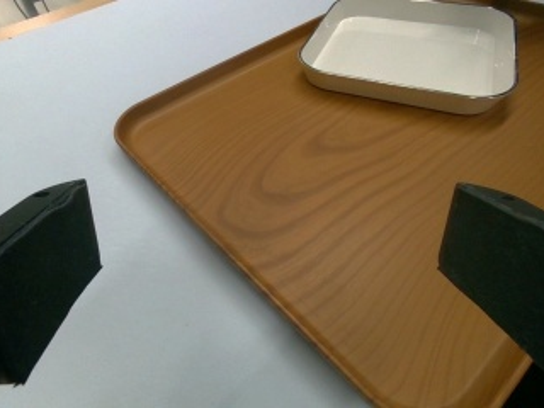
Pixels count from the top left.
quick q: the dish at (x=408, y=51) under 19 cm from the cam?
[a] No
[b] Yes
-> a
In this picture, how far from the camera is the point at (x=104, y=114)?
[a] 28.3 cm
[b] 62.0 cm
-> a
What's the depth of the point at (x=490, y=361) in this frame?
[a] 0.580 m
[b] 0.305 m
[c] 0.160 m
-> c
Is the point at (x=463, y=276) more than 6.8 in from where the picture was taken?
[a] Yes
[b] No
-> b
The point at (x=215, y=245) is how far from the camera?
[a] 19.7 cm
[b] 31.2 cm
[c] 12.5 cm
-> a
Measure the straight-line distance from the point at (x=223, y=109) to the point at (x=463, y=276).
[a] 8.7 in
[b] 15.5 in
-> a
